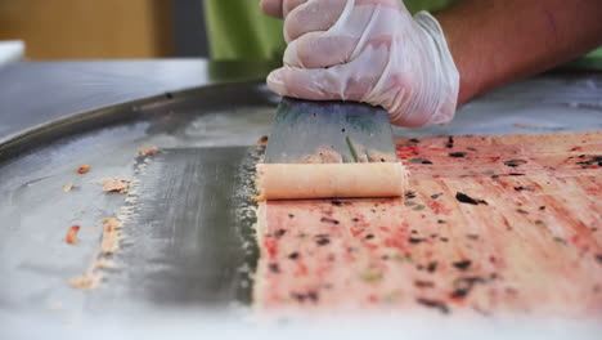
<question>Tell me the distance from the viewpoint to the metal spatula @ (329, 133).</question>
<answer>It's about 72.8 centimeters away.</answer>
